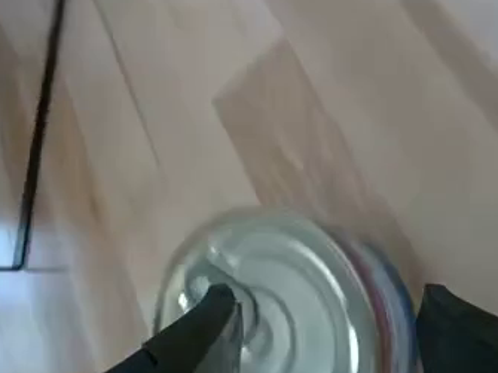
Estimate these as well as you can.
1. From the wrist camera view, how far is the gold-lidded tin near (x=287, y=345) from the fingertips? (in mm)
It's 39 mm.
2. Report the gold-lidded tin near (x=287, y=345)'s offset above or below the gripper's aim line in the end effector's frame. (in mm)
The gripper should go 27 mm down.
